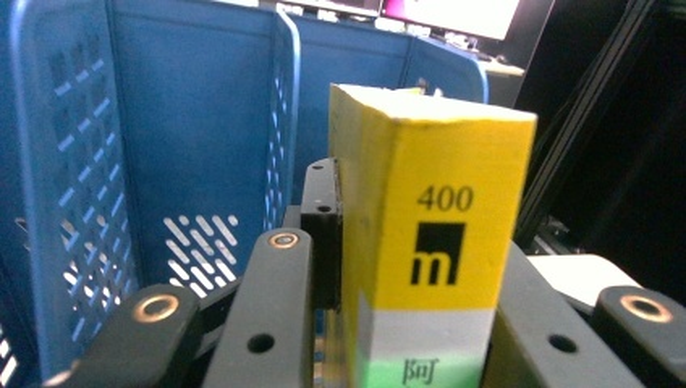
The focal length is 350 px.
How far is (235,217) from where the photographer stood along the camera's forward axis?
0.248 metres

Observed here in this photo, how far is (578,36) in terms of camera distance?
4.256 feet

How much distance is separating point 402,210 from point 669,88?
154.8 cm

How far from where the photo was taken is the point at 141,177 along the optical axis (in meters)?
0.214

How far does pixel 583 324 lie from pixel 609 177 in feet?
5.231

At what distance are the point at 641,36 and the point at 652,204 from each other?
0.566 meters

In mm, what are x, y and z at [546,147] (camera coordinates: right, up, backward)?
(889, 202, -1527)

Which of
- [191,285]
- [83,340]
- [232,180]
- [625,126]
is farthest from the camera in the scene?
[625,126]

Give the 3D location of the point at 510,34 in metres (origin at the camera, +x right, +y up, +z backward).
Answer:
(0.791, 0.752, -1.644)

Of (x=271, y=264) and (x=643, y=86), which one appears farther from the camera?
(x=643, y=86)

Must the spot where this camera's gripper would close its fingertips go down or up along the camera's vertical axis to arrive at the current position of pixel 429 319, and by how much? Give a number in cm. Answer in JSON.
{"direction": "down", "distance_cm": 1.8}

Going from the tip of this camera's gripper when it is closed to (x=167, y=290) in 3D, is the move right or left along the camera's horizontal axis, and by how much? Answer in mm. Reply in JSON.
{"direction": "left", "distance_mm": 42}

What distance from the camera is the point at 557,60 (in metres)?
1.397

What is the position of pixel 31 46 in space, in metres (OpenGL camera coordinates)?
(-0.094, 0.045, -0.106)

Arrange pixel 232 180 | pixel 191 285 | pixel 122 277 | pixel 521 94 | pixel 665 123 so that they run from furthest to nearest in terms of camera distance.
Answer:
pixel 521 94, pixel 665 123, pixel 191 285, pixel 232 180, pixel 122 277

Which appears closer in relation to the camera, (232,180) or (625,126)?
(232,180)

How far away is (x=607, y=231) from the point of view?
134.6 cm

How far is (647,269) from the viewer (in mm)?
1233

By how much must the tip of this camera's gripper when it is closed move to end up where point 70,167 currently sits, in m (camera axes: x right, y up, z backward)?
(-0.114, 0.012, -0.022)

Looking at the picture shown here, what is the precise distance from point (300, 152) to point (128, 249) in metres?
0.121

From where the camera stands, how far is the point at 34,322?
0.253 meters

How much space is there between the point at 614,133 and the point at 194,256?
5.047ft

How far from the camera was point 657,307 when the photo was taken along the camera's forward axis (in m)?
0.061

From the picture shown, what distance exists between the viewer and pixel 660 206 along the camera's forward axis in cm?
118.5

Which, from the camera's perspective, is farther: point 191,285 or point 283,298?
point 191,285

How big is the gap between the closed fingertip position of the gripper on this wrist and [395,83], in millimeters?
135

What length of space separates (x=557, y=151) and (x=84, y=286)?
1613 millimetres
